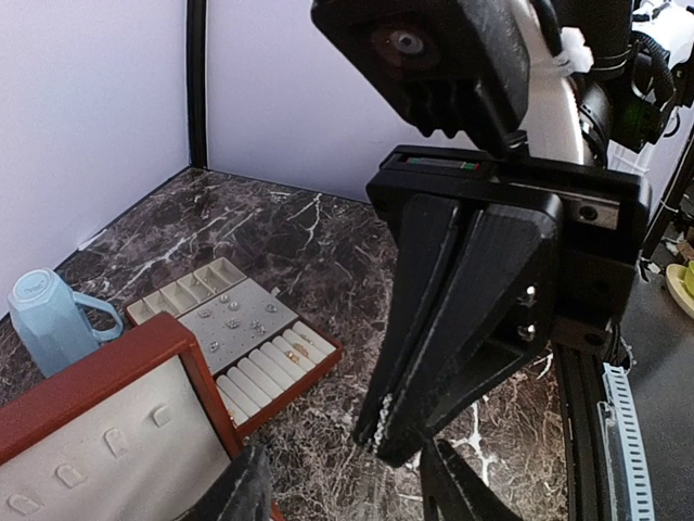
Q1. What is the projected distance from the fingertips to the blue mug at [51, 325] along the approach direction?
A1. 6.4 in

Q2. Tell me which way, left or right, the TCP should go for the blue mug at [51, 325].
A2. left

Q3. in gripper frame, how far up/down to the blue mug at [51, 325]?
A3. down by 3.1 in

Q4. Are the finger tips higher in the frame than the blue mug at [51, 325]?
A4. no

